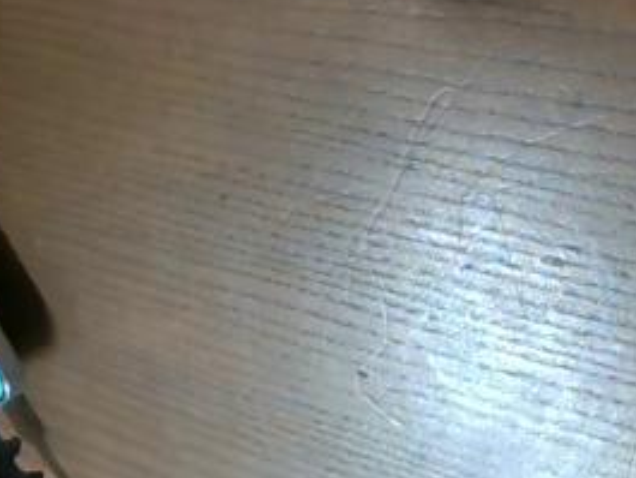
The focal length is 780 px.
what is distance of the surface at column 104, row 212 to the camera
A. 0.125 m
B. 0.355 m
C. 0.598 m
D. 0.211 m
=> D. 0.211 m
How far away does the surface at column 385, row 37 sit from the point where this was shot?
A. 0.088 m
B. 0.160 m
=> B. 0.160 m
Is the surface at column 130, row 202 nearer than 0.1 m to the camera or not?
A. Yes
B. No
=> B. No
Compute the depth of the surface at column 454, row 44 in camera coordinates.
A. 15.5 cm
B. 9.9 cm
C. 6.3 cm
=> A. 15.5 cm
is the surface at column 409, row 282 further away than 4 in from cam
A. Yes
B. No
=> A. Yes
